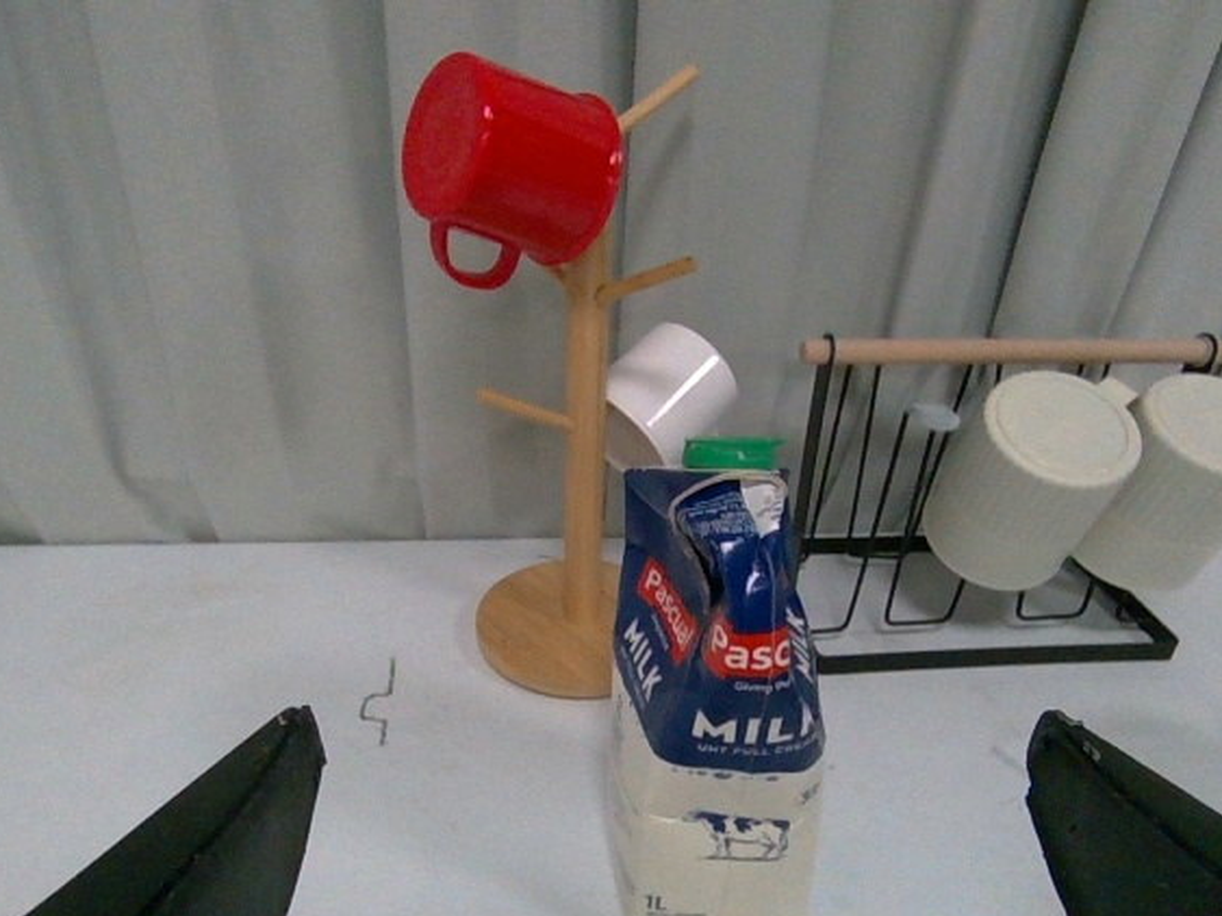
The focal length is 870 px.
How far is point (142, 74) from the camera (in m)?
0.414
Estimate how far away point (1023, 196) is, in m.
0.502
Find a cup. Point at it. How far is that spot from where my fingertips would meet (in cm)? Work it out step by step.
Where the fingertips would meet: at (655, 717), depth ≈ 10.2 cm
Cup: at (508, 157), depth ≈ 33.3 cm
Ahead = object depth - fingertip depth = 33.3 - 10.2 = 23.1 cm
Right of the fingertips ≈ -3.6 cm
Down from the fingertips ≈ -16.7 cm
Total distance = √(ahead² + right² + down²) = √(23.1² + (-3.6)² + (-16.7)²) = 28.7 cm
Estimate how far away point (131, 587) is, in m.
0.557
